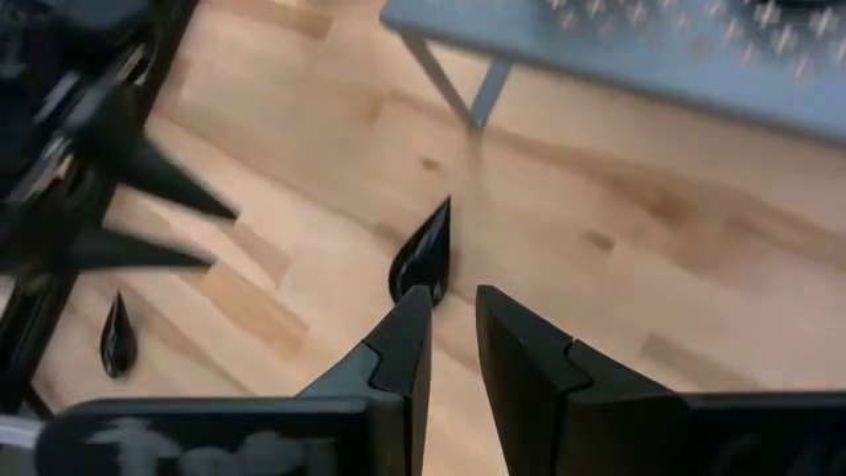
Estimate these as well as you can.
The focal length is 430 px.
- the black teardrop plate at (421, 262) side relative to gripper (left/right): left
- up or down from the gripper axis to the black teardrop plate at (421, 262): down
